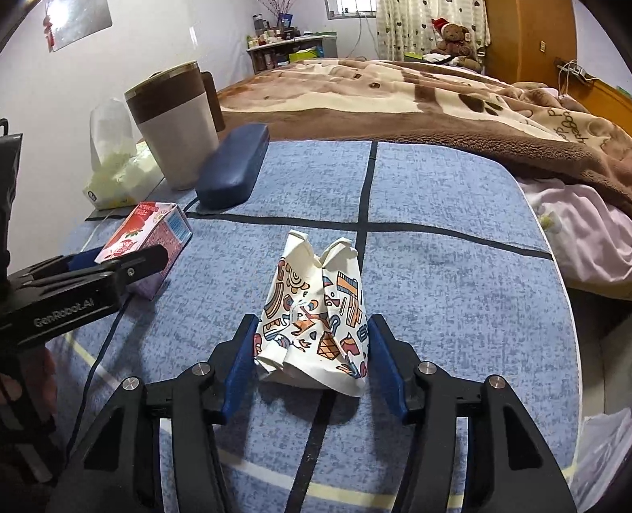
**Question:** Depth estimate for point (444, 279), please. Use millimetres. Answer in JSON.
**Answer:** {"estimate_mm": 131}

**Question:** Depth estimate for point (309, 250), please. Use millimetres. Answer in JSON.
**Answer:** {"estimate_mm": 121}

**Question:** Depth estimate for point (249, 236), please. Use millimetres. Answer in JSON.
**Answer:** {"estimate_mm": 176}

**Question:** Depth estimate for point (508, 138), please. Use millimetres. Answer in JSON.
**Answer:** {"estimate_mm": 272}

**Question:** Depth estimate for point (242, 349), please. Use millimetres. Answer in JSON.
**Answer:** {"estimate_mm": 88}

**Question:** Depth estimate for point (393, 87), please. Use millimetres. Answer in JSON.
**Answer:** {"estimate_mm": 593}

